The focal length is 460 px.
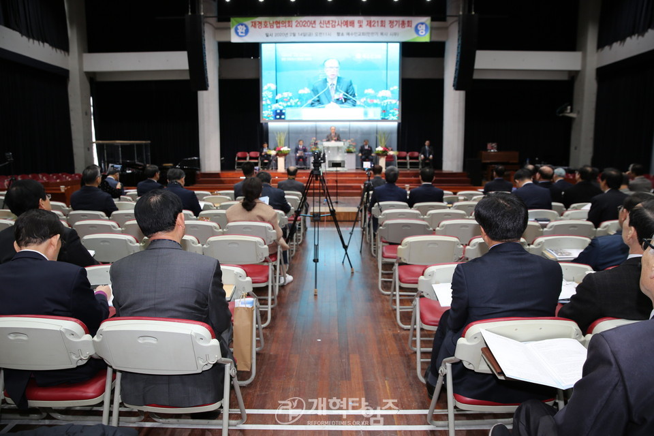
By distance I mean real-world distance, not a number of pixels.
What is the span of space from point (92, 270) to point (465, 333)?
2125 mm

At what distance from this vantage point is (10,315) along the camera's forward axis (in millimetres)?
1927

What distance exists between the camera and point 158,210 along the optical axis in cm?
212

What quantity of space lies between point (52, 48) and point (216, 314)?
14.8 metres

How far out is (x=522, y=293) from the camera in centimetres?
207

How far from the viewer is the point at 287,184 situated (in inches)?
301

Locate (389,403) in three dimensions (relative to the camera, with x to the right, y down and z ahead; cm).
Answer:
(37, 110, 274)

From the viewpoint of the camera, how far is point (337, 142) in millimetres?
14961

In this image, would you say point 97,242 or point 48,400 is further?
point 97,242

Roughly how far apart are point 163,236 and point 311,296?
275 centimetres

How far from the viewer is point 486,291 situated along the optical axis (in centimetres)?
206

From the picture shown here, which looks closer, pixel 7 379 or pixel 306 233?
pixel 7 379

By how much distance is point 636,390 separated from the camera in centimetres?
102

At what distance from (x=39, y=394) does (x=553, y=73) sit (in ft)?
56.0

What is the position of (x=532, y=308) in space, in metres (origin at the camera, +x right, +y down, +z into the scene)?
(0.92, 0.41, 2.08)

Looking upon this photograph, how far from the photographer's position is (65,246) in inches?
113

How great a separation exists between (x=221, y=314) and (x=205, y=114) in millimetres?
12858

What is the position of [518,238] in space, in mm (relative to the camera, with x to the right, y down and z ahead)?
(893, 94, 2154)

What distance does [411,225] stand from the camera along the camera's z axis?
4.55 metres

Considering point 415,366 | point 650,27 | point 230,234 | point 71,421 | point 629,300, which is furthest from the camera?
point 650,27

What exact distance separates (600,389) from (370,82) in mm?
14267

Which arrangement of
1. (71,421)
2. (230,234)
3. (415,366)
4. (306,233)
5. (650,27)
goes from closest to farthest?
(71,421) → (415,366) → (230,234) → (306,233) → (650,27)

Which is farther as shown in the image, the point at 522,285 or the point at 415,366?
the point at 415,366
